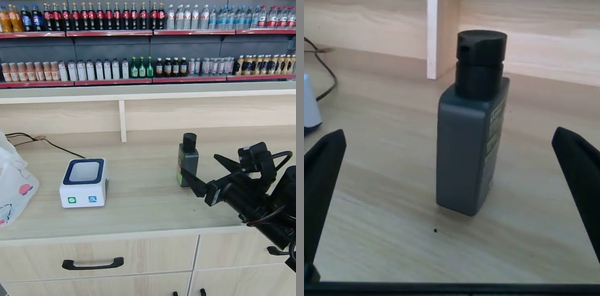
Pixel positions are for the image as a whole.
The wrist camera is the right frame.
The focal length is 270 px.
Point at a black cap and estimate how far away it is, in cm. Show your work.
Pixel: (481, 61)
Edge pixels: (478, 99), (482, 30)
Span in the image = sqrt((482 - 478)^2 + (99 - 30)^2) = 69 px
Physical span ≈ 4.1 cm
Depth = focal length * physical span / span in the image = 270 * 4.1 / 69 = 16.0 cm
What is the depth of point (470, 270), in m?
0.18
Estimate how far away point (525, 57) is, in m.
0.45
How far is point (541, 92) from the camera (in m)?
0.41
